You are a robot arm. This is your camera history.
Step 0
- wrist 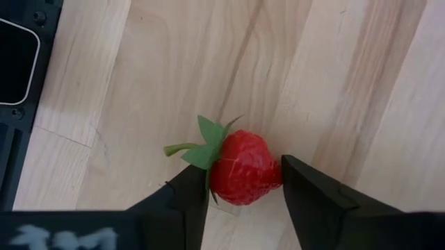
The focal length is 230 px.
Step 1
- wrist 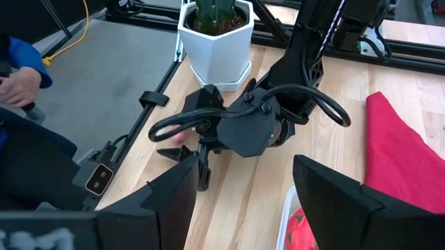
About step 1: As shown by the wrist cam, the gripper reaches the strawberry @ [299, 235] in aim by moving down.
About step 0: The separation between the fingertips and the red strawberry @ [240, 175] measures 2.2 centimeters.
